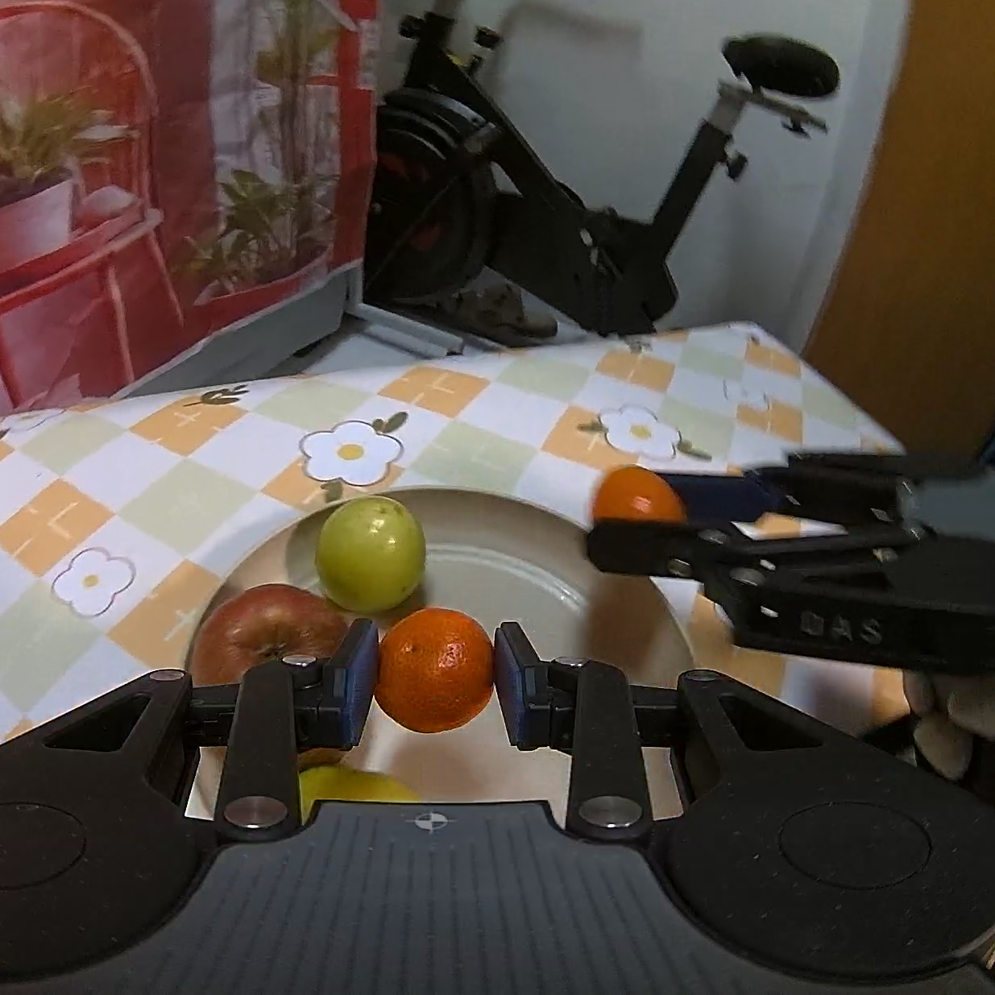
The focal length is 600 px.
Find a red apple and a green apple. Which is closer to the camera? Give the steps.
Red apple: pixel (264, 633), depth ≈ 17.7 cm
Green apple: pixel (371, 554), depth ≈ 22.7 cm
Depths: 17.7 < 22.7
Closer to the camera: red apple
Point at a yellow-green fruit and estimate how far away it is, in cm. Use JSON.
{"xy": [357, 786], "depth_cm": 15.5}
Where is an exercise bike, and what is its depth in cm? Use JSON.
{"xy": [566, 214], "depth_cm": 98.1}
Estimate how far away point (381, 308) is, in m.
1.346
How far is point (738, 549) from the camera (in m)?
0.149
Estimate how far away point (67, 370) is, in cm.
72.0
